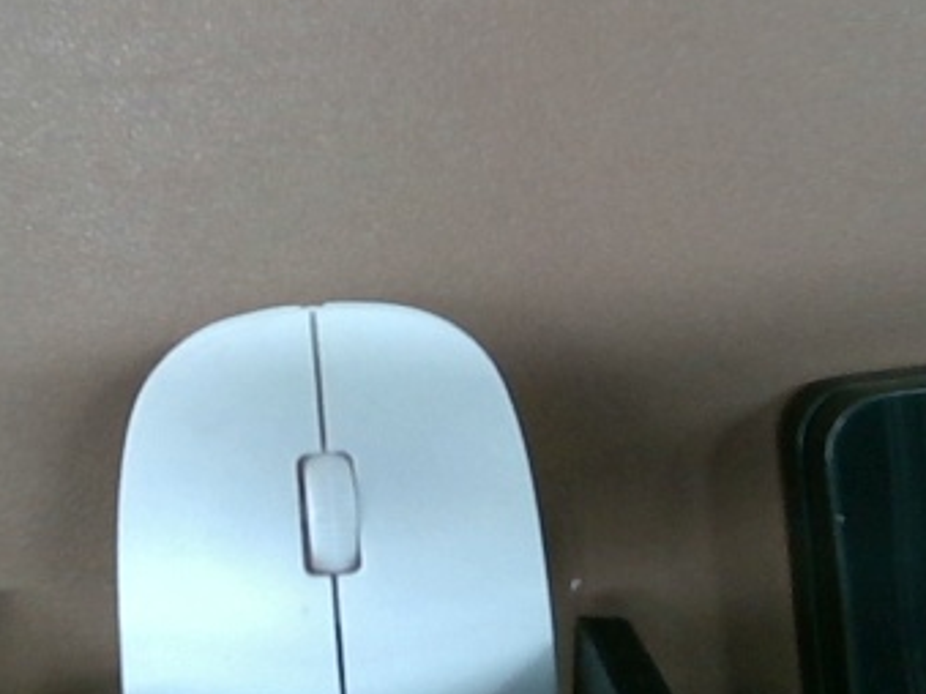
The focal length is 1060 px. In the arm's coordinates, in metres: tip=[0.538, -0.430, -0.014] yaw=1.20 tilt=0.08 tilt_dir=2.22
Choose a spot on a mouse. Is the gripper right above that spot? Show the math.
Mouse: pixel (337, 610)
Spot straight below the gripper: (264, 641)
Gap right in the picture ~ 0.011 m
Gap up in the picture ~ 0.014 m
Picture right, in the arm's axes = (cos(yaw), sin(yaw)) = (cos(1.20), sin(1.20)) = (0.362, 0.932)
Picture up, in the arm's axes = (-sin(yaw), cos(yaw)) = (-0.932, 0.362)
Move = gap right * picture right + gap up * picture up = 0.011 * (0.362, 0.932) + 0.014 * (-0.932, 0.362) = (-0.009, 0.015) m
New position = tip + move = (0.538, -0.430) + (-0.009, 0.015) = (0.529, -0.415) m
Length of the move = sqrt((-0.009)**2 + 0.015**2) = 0.017 m
Lined up (within 0.02 m)? 0.017 < 0.02, so yes
